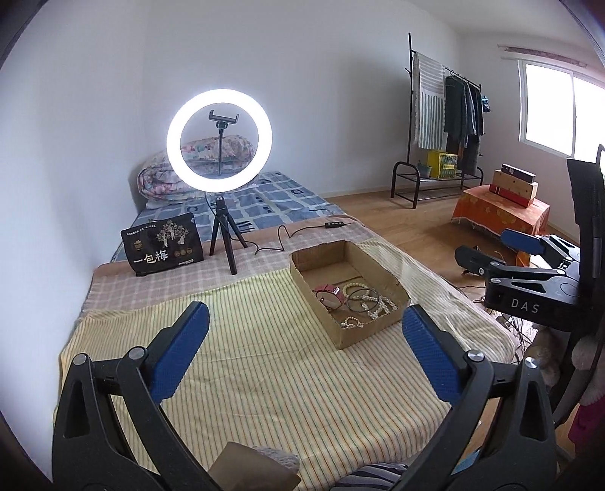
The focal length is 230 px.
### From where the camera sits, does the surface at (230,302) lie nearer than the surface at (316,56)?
Yes

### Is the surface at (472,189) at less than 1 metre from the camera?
No

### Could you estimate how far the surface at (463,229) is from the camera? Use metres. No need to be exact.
1.5

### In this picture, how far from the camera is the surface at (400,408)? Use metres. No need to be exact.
0.3

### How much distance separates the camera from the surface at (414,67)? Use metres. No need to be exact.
1.5

